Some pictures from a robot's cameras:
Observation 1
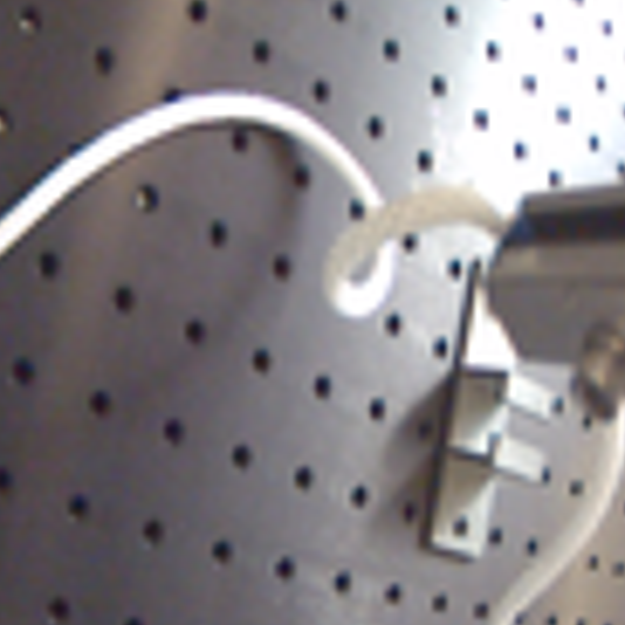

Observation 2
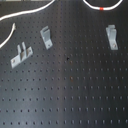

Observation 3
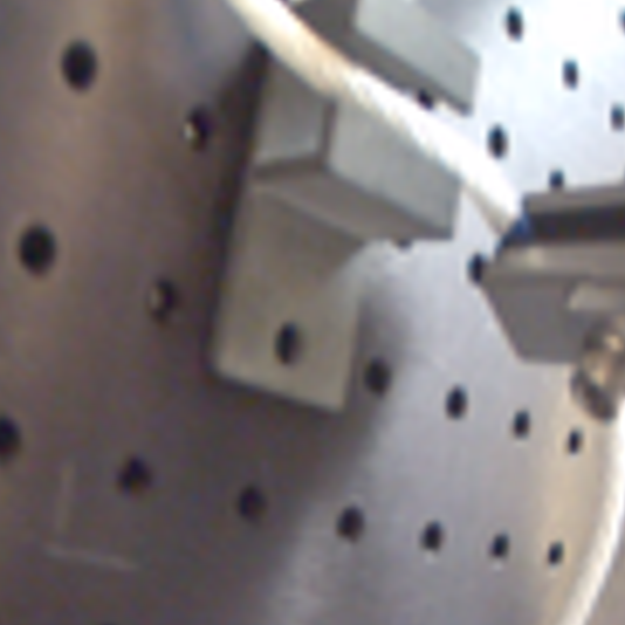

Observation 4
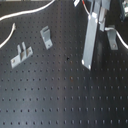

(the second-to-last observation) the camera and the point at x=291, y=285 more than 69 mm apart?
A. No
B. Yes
B. Yes
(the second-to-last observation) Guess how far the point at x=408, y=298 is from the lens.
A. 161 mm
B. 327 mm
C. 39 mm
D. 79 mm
A. 161 mm
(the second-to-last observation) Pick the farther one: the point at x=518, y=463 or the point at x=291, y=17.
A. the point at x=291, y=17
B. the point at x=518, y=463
B. the point at x=518, y=463
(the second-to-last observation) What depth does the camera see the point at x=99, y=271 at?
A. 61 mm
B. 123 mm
B. 123 mm
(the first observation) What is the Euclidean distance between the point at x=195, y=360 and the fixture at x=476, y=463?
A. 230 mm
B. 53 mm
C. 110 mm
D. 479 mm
C. 110 mm
